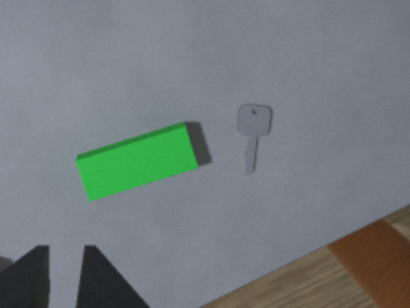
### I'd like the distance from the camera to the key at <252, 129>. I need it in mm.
431 mm

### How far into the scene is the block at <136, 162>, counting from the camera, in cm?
41.1 cm

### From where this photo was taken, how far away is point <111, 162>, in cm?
40.8 cm

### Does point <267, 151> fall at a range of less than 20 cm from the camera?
no

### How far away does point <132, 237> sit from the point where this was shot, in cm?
44.2 cm

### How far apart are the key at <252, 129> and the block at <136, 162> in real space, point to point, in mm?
84 mm

